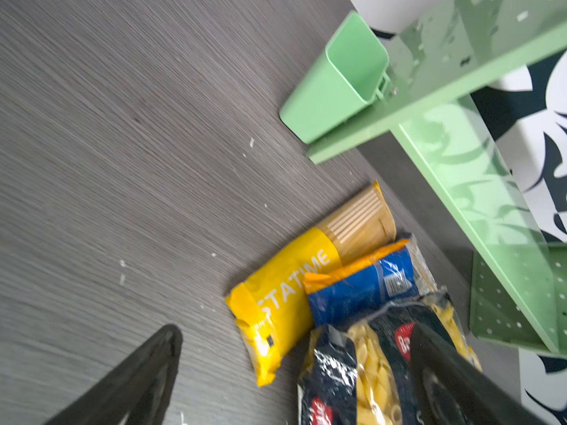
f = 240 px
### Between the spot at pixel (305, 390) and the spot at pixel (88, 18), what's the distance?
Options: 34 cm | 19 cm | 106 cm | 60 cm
34 cm

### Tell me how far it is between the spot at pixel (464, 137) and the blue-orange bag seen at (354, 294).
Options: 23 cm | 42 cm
23 cm

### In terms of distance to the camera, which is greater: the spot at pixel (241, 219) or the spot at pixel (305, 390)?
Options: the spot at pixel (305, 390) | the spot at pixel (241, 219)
the spot at pixel (241, 219)

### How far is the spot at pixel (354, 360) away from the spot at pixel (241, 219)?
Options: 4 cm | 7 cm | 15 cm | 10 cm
15 cm

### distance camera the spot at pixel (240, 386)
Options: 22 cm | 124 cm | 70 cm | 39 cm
22 cm

